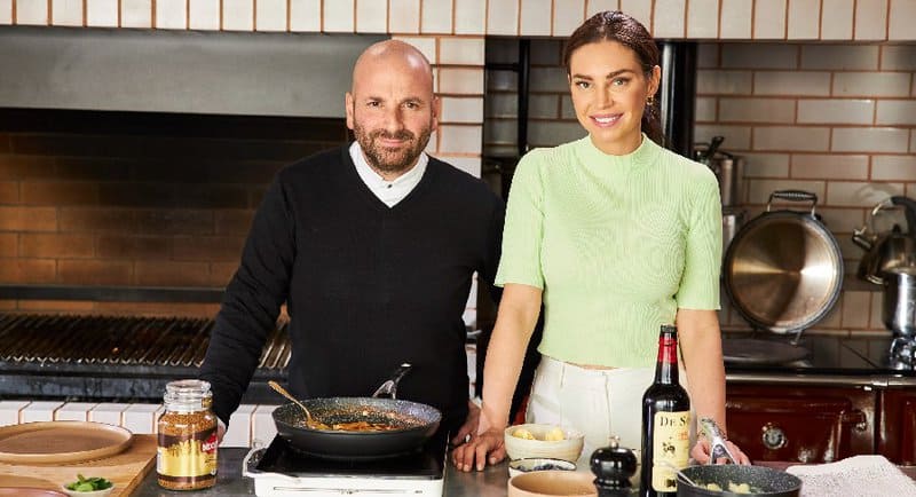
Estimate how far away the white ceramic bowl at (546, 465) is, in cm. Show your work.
Opposite edges: (508, 470), (575, 463)
Real size across the line of sight: about 11.6 cm
Size in the image = sqrt((575 - 508)^2 + (470 - 463)^2) = 67 px
Focal length: about 1200 px
Distance from the camera = focal length * real size / size in the image = 1200 * 11.6 / 67 = 207.8 cm
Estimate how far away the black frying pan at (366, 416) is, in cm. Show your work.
Opposite edges: (277, 434), (441, 414)
Real size across the line of sight: about 28.6 cm
Size in the image = sqrt((441 - 277)^2 + (434 - 414)^2) = 165 px
Distance from the camera = focal length * real size / size in the image = 1200 * 28.6 / 165 = 208.0 cm
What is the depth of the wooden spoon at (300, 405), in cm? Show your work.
Opposite edges: (270, 380), (321, 429)
Real size across the line of sight: about 12.8 cm
Size in the image = sqrt((321 - 270)^2 + (429 - 380)^2) = 71 px
Distance from the camera = focal length * real size / size in the image = 1200 * 12.8 / 71 = 216.3 cm
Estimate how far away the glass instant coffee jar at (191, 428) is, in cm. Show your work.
Opposite edges: (189, 379), (186, 490)
Real size across the line of sight: about 18.9 cm
Size in the image = sqrt((189 - 186)^2 + (490 - 379)^2) = 111 px
Distance from the camera = focal length * real size / size in the image = 1200 * 18.9 / 111 = 204.3 cm
